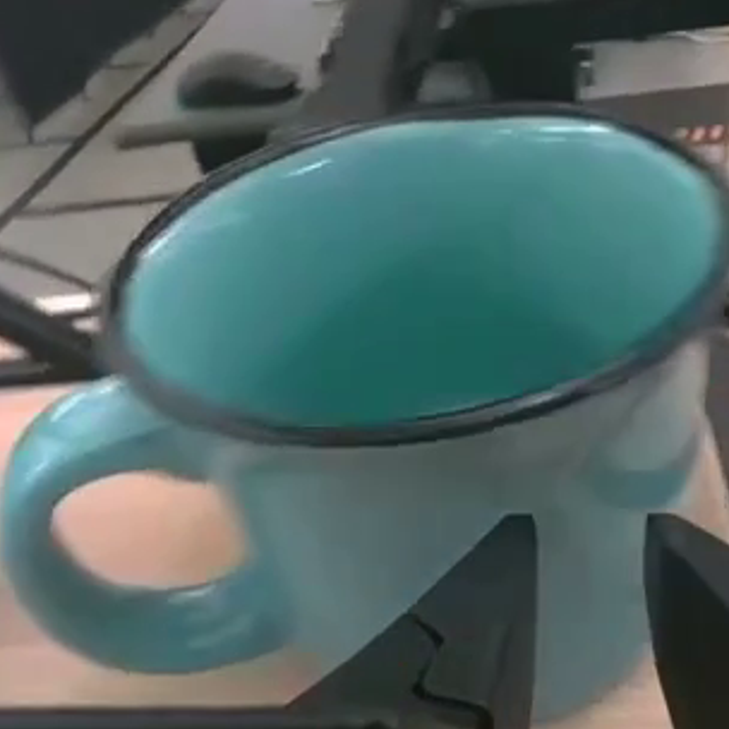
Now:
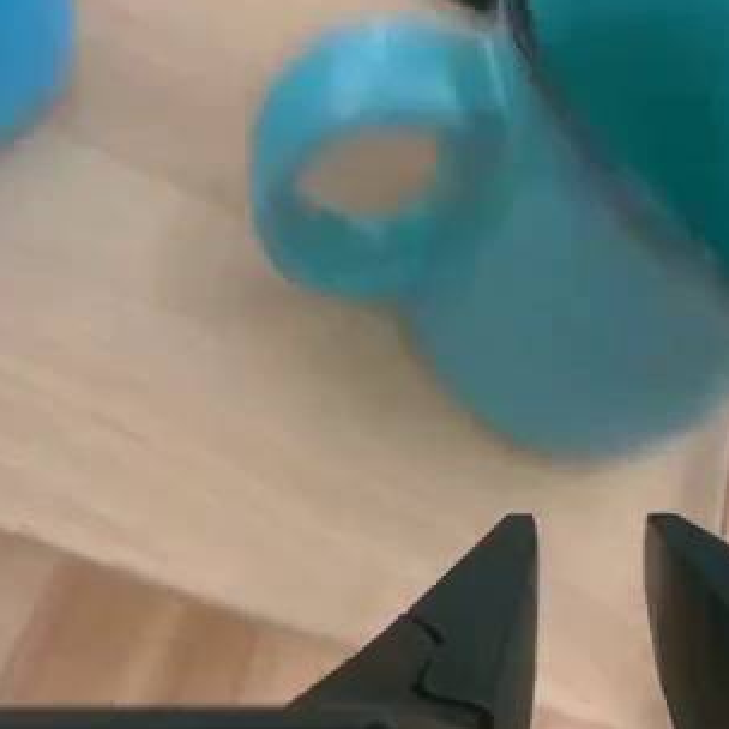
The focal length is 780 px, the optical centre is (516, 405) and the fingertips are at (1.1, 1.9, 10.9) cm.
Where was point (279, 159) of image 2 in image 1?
[19, 538]
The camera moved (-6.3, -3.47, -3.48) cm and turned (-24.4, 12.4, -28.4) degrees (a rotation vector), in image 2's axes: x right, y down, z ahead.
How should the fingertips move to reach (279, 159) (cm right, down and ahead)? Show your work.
In image 1: (19, 538)
Lens distortion: small
Corrected for the turn = (19, 538) rotated by (24.4, -12.4, 28.4) degrees = (-238, -185)
Parallax in x = -238 − 279 = -517 px
Pixels from centre = -238 − 516 = -754 px
Depth = (focal length × move right − pixels from centre × move ahead) ÷ parallax = (780 × (-6.3) − (-754) × (-3.48)) ÷ (-517) = (-4914 − 2623.92) ÷ (-517) = -7537.92 ÷ (-517) = 14.6 cm
Right of the camera = (x − centre x) × depth ÷ focal length = (279 − 516) × 14.6 ÷ 780 = -4.4 cm
Down from the camera = (y − centre y) × depth ÷ focal length = (159 − 405) × 14.6 ÷ 780 = -4.6 cm
Offset = (right, down, depth) − fingertips = (-4.4, -4.6, 14.6) − (1.1, 1.9, 10.9) = (-5.5, -6.5, 3.7) cm
Would closing now pinch that exact spot? no
